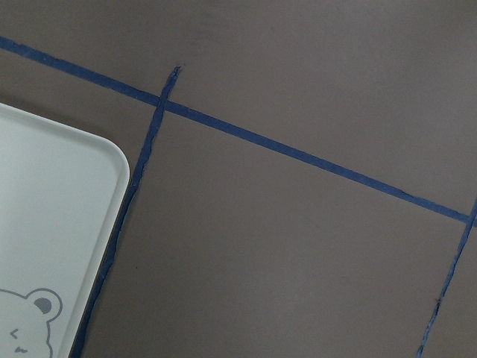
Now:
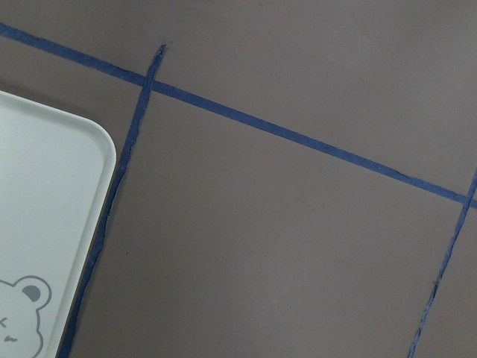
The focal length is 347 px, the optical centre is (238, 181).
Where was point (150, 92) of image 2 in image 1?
[163, 112]
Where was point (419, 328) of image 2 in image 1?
[422, 345]
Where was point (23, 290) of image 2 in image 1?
[35, 302]
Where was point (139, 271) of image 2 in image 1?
[147, 286]
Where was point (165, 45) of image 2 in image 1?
[179, 67]
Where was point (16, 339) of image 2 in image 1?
[26, 350]
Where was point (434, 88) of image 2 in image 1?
[439, 110]
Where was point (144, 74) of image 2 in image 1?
[159, 95]
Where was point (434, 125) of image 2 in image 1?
[438, 146]
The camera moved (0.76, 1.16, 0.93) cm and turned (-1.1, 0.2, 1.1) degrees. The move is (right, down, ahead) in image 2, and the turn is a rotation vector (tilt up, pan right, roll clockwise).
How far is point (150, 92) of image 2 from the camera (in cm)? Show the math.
Match in image 1: (163, 112)
Lens distortion: small
Without the rotation = (163, 112) rotated by (1.1, -0.2, -1.1) degrees = (160, 106)
Disparity in y = 106 - 92 = 14 px
Pixels from centre = 106 - 181 = -75 px
Depth = (focal length · move down - pixels from centre · move ahead) / disparity = (347 · 1.16 - (-75) · 0.93) / 14 = (402.52 - (-69.75)) / 14 = 472.27 / 14 = 33.7 cm
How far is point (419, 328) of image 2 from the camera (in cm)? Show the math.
Match in image 1: (422, 345)
Lens distortion: small
Without the rotation = (422, 345) rotated by (1.1, -0.2, -1.1) degrees = (422, 333)
Disparity in y = 333 - 328 = 5 px, too small to triangulate
Depth ≈ 43.8 cm
